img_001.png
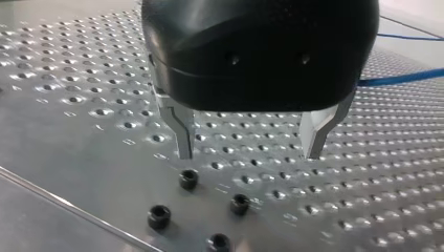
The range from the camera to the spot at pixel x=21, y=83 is 20 cm.
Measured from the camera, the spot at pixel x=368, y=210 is 20 cm away.
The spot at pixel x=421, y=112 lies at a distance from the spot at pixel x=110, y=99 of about 36 cm.
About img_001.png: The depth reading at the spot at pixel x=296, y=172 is 21 cm.
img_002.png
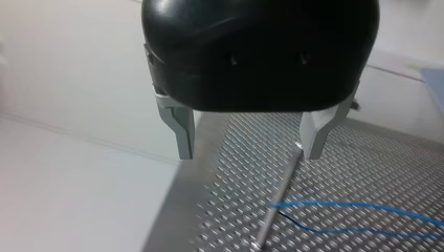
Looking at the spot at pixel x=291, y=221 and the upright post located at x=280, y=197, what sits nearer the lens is the upright post located at x=280, y=197.
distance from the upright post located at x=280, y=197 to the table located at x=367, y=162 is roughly 37 cm
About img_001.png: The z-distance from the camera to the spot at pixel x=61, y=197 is 14 cm.
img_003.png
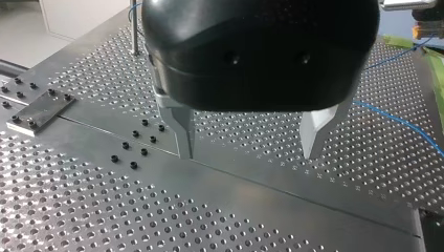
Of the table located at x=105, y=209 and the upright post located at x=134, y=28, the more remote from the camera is the upright post.
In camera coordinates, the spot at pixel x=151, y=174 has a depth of 45 cm.
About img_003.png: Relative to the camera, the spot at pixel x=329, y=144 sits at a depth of 56 cm.
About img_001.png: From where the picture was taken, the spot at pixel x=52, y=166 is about 15 cm away.
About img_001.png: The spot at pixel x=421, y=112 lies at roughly 39 cm from the camera.
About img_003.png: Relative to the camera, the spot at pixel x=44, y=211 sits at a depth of 39 cm.
